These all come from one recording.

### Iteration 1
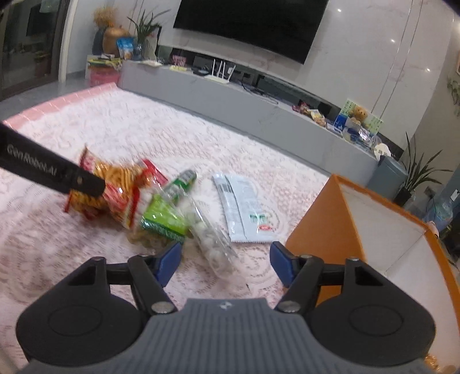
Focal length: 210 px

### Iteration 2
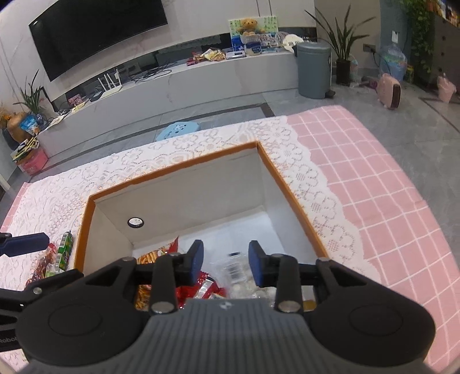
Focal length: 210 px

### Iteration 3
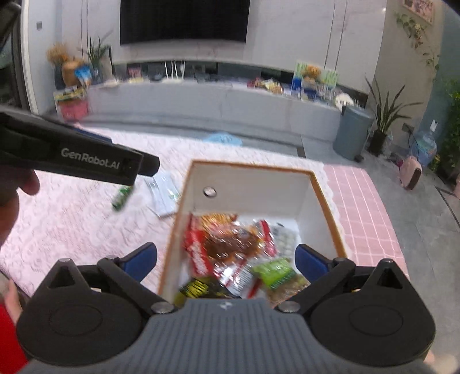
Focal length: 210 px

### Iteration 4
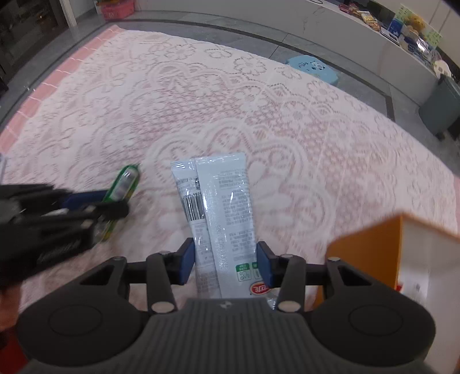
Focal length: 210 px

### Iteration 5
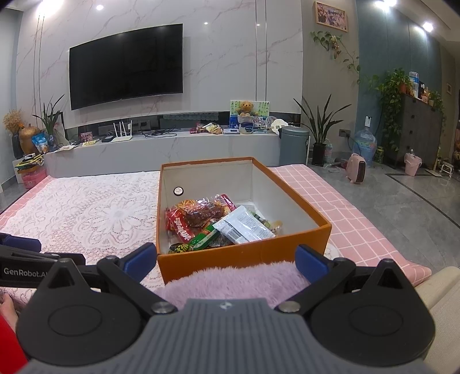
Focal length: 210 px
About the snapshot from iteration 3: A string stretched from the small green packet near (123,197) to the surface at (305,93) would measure 154.9cm.
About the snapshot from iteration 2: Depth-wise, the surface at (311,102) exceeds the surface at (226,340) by 123.8cm.
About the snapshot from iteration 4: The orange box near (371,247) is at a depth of 14.1cm.
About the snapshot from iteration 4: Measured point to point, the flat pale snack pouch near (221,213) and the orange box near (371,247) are 12.2cm apart.
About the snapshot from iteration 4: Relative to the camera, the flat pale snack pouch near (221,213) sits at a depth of 14.1cm.
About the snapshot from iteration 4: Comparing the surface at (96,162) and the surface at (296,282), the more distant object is the surface at (96,162).
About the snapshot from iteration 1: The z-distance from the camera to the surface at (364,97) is 134.9cm.
